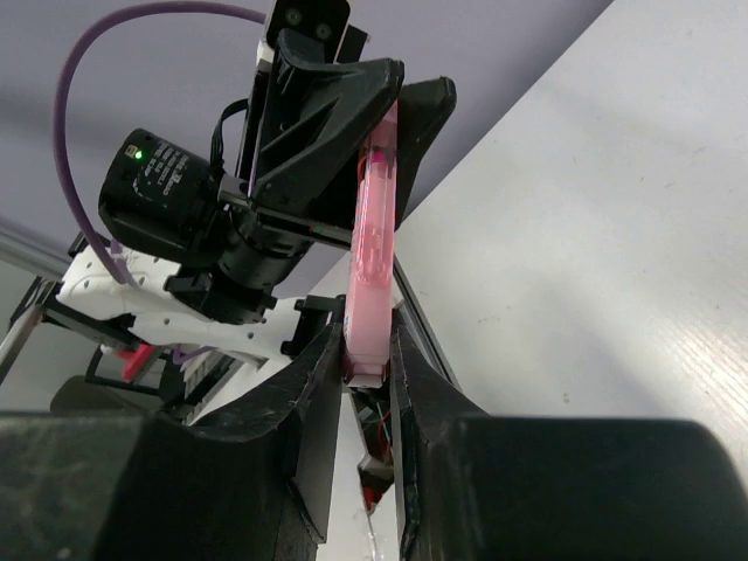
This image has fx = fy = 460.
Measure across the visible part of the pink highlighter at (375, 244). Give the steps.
True size ≈ 1.3 cm
Endpoints: (352, 243), (393, 245)
Size in pixels = sqrt((393 - 352)^2 + (245 - 243)^2) = 41 px
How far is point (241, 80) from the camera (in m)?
0.573
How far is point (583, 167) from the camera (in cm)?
49.1
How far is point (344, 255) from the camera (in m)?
0.782
